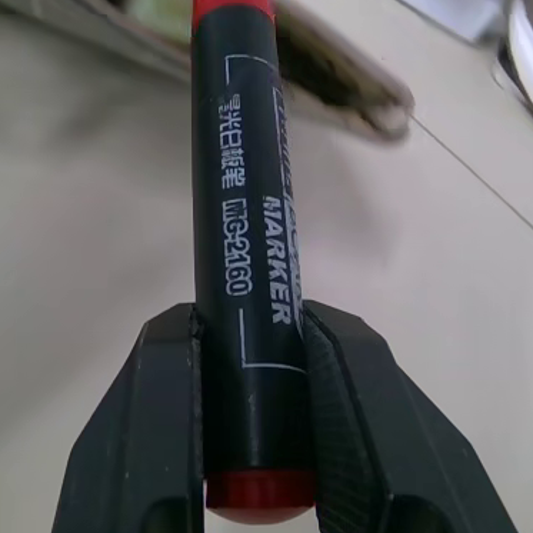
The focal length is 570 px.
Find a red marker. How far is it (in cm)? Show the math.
Pixel: (242, 195)
Edge pixels: (193, 225), (294, 220)
Apparent size = √((294 − 193)² + (225 − 220)²) = 101 px
Real size ≈ 1.7 cm
Distance = focal length × real size ÷ apparent size = 570 × 1.7 ÷ 101 = 9.6 cm
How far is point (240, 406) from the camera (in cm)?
8.0
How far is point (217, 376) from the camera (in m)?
0.084
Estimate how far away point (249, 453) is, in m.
0.077
